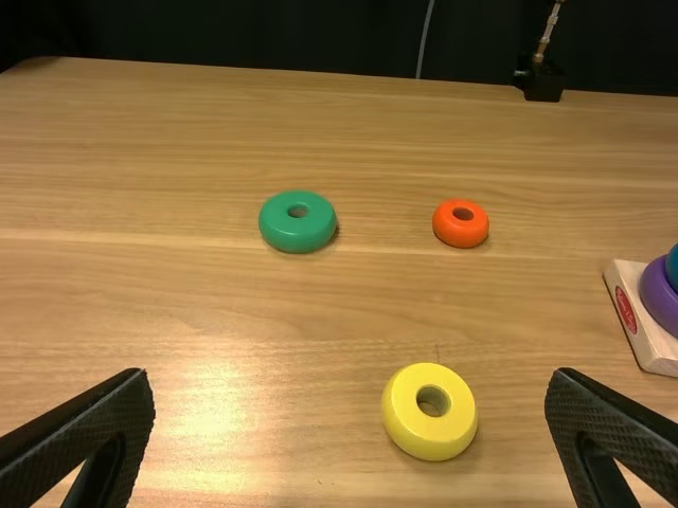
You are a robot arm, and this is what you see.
| measured depth of point 306,289 | 28 cm |
| distance from camera to point 267,95 | 50 cm |
| deeper of point 336,169 and point 467,270 | point 336,169 |
| depth excess of point 530,245 over point 203,452 | 13 cm |
| d(point 306,289, point 336,169) | 15 cm |
| camera depth of point 504,472 | 20 cm |
| Distance (point 203,452, point 530,245) | 27 cm |
